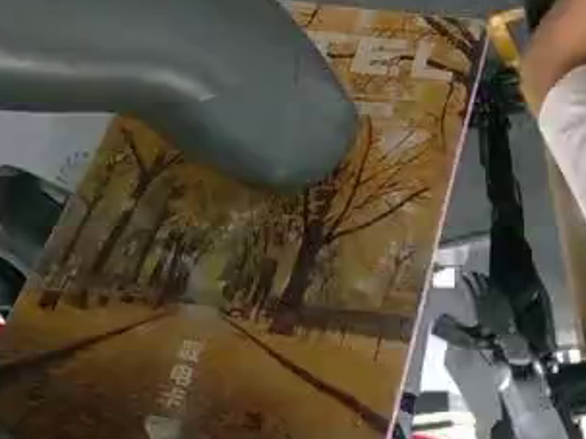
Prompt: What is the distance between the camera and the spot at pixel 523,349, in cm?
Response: 176.9

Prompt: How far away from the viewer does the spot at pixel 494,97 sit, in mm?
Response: 2205

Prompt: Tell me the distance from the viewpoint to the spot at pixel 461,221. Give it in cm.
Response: 328.6

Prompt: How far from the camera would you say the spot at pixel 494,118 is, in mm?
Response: 2203

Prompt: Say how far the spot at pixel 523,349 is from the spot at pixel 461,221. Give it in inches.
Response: 61.0

